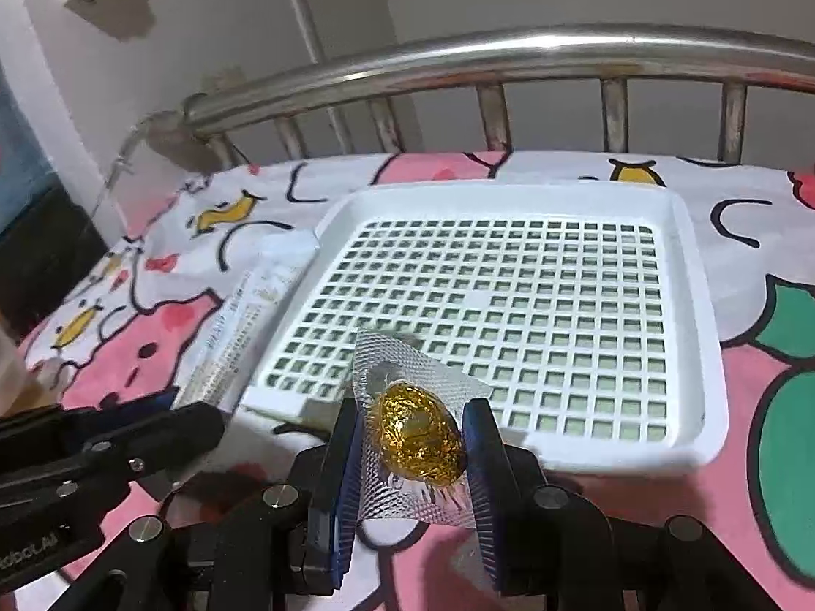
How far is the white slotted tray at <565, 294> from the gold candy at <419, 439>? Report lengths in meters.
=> 0.22 meters
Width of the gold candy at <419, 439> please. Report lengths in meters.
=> 0.02 meters
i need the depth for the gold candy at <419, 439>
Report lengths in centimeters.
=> 11 centimeters
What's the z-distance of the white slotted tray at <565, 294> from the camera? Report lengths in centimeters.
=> 30 centimeters
